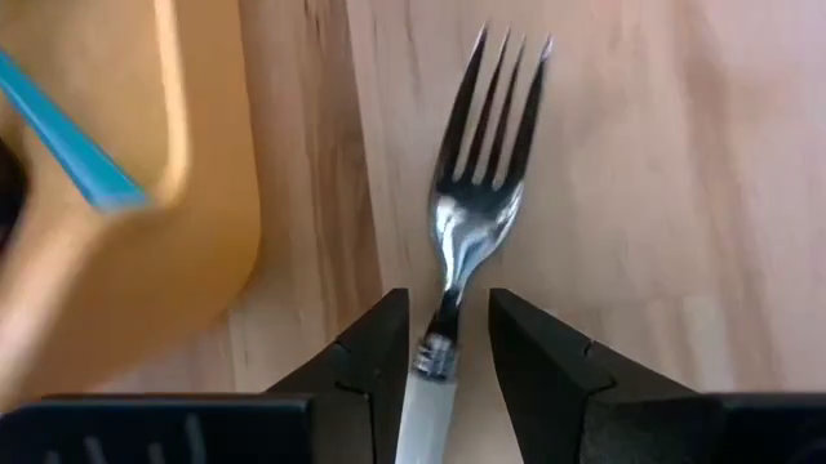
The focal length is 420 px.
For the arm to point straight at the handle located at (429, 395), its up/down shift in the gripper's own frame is 22 millimetres down.
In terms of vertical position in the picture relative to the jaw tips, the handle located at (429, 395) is further down.
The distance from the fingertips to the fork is 28 millimetres.
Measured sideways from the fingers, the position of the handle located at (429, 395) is 7 millimetres to the left.
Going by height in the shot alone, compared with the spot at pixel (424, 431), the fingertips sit higher.
